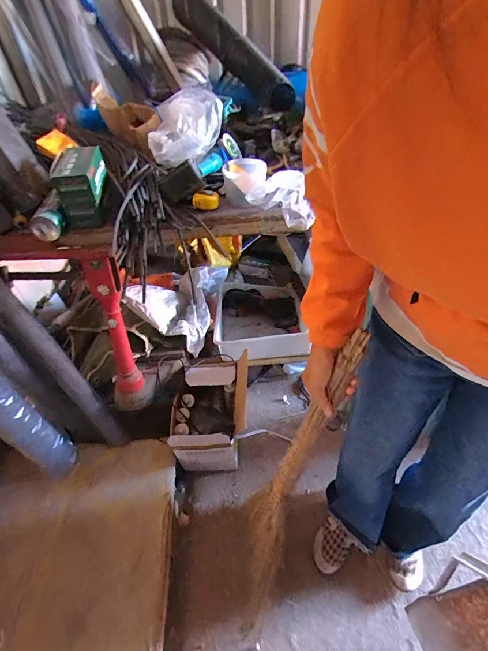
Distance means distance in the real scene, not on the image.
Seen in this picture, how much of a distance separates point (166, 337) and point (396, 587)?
1.005 m

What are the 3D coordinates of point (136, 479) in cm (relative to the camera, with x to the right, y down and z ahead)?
(-32.8, 47.3, 104.1)

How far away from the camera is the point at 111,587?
87.2 centimetres

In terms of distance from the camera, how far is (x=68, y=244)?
86.3cm

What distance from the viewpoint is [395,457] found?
68.2cm

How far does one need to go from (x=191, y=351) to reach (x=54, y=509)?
62.6cm

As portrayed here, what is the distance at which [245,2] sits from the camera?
50.62 inches

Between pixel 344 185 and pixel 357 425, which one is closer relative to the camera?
pixel 344 185

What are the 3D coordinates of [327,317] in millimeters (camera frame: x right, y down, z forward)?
(121, -12, 493)

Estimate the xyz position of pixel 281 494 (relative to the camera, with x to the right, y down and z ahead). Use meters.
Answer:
(0.081, 0.368, 0.740)

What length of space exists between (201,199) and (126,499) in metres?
0.885

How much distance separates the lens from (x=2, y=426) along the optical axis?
91.4 cm

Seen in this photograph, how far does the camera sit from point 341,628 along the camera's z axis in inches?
35.36

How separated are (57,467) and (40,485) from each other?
2.73 inches

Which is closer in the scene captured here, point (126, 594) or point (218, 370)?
point (126, 594)

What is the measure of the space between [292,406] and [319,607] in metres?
0.611

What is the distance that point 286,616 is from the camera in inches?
35.66

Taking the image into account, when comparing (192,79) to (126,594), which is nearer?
(126,594)

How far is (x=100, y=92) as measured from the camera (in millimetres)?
1077

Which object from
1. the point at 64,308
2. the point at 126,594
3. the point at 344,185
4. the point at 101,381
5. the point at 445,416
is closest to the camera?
the point at 344,185

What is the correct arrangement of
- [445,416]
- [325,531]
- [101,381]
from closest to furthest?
[445,416]
[325,531]
[101,381]

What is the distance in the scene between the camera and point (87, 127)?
1.147 m

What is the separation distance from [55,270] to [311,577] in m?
1.112
